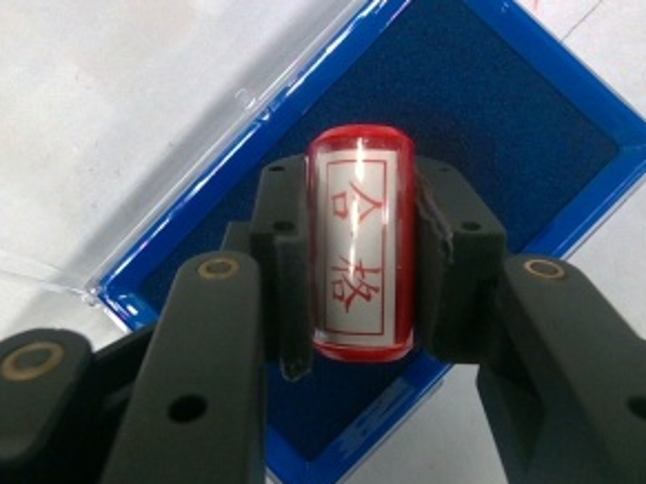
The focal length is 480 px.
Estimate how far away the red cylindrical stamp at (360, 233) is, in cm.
10.0
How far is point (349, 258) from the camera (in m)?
0.099
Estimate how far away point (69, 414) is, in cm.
5.7
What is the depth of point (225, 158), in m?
0.126
